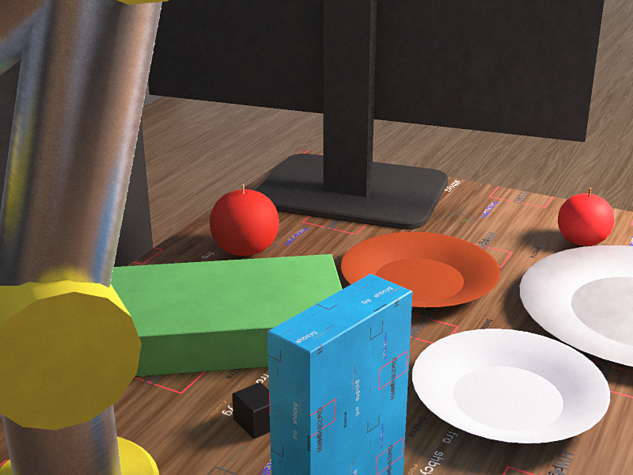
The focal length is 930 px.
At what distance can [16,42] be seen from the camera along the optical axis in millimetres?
501

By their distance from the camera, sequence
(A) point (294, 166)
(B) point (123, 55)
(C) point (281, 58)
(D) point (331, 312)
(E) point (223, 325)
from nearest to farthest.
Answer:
(B) point (123, 55) → (D) point (331, 312) → (E) point (223, 325) → (C) point (281, 58) → (A) point (294, 166)

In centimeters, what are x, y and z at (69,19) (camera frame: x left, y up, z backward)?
(12.9, 11.4, -48.4)

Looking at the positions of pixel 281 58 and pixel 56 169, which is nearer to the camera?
pixel 56 169

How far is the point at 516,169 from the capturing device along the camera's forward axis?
2.856 metres

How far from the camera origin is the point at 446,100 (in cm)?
107.2

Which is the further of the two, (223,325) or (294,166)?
(294,166)

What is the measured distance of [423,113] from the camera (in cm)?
108.8

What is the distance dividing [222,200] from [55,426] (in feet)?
1.526

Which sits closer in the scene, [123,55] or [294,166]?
[123,55]

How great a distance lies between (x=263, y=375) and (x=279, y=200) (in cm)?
34.9

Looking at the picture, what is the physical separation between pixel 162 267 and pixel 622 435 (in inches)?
17.50

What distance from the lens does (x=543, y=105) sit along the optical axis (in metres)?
1.039

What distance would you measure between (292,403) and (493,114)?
57.9cm

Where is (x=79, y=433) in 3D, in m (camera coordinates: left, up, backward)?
(0.148, -0.123, -0.582)

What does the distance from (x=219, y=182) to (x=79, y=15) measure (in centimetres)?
228.8

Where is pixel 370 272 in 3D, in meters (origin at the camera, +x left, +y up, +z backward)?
(-0.056, -0.037, -0.966)

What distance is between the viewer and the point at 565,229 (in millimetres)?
1019

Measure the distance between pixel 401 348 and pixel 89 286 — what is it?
217 millimetres

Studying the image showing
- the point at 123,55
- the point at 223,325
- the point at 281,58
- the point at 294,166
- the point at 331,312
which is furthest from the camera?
the point at 294,166

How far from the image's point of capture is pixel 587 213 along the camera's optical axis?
100.1 cm

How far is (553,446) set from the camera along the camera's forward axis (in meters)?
0.726

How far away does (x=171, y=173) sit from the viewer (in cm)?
282.6
